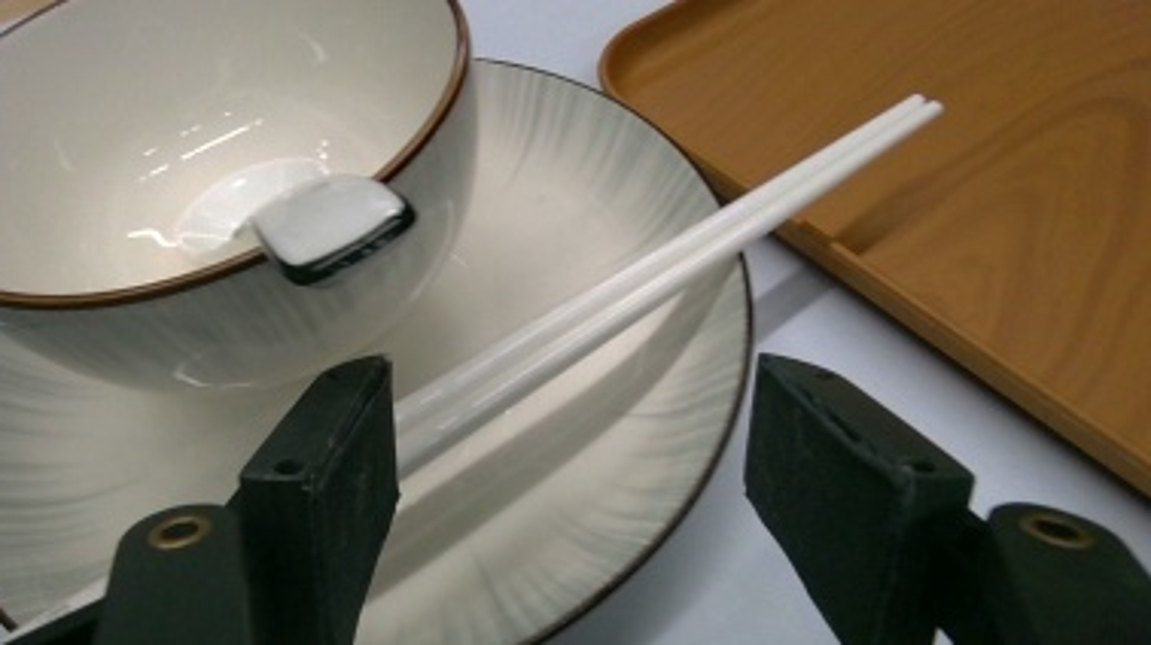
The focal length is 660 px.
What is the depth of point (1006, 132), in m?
0.20
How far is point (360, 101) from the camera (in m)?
0.17
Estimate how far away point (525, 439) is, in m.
0.15
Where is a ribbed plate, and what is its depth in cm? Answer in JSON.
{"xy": [592, 503], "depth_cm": 13.8}
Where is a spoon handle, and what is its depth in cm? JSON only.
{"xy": [333, 229], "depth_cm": 7.8}
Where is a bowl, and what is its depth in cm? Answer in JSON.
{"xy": [168, 184], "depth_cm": 16.5}
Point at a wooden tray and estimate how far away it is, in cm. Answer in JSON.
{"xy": [960, 229], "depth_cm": 17.8}
